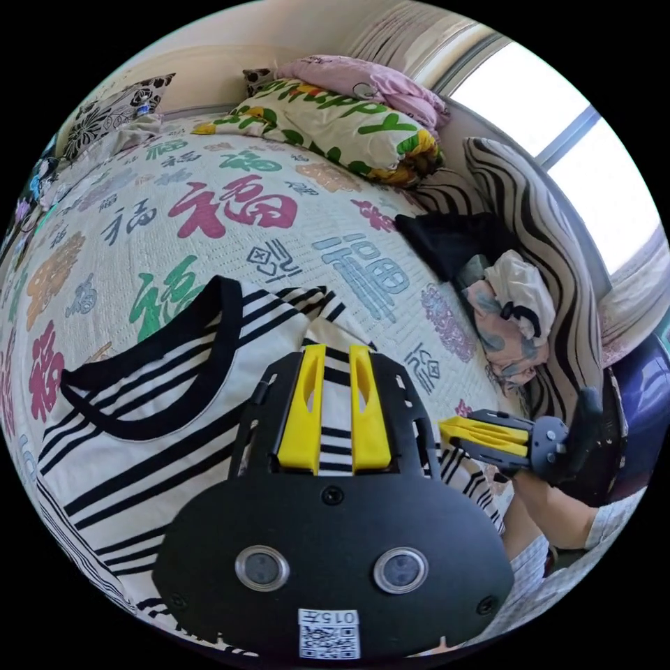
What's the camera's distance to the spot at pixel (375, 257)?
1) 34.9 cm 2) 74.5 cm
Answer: 1)
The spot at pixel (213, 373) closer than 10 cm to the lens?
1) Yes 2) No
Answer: 2)
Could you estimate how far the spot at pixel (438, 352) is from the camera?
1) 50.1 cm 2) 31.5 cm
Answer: 2)
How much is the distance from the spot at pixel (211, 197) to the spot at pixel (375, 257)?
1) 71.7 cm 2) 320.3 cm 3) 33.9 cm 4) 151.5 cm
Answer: 3)
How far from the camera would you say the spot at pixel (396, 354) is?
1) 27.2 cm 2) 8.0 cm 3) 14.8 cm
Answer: 1)
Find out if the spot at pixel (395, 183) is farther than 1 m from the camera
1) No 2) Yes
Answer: 1)
